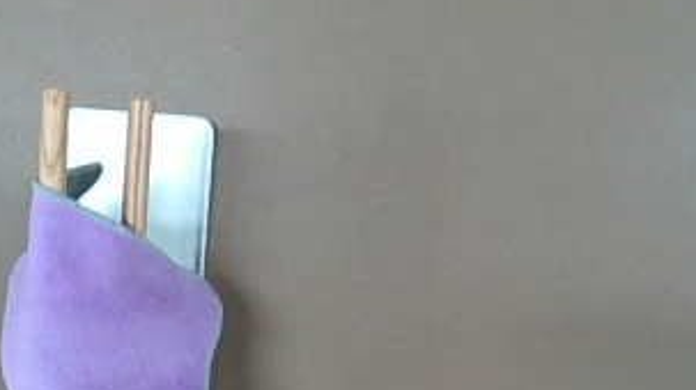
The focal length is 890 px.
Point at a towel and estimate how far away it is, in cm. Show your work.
Position in the image: (111, 329)
Opposite edges: (7, 298), (215, 348)
Size in the image = √((215 - 7)² + (348 - 298)²) = 214 px
True size ≈ 12.7 cm
Distance = focal length × true size / size in the image = 890 × 12.7 / 214 = 52.8 cm
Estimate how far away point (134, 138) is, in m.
0.52
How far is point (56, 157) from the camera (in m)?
0.49
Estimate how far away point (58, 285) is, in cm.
49.4
